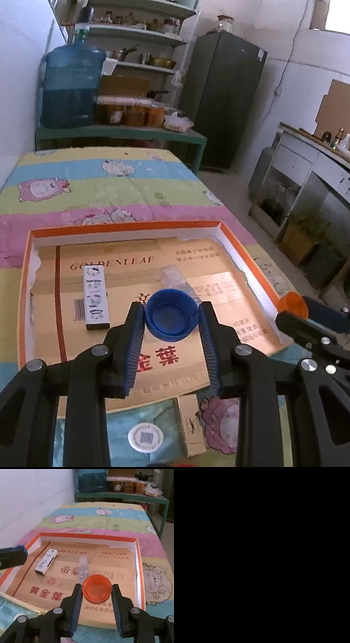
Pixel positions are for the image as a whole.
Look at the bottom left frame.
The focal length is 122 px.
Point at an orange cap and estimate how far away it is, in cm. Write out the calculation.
Position in the image: (96, 588)
Edge pixels: (96, 604), (97, 574)
Apparent size = sqrt((97 - 96)^2 + (604 - 574)^2) = 30 px
Physical size ≈ 3.0 cm
Distance = focal length * physical size / apparent size = 122 * 3.0 / 30 = 12.2 cm
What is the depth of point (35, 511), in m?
0.478
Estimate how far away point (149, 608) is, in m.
0.193
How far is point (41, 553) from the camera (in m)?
0.312
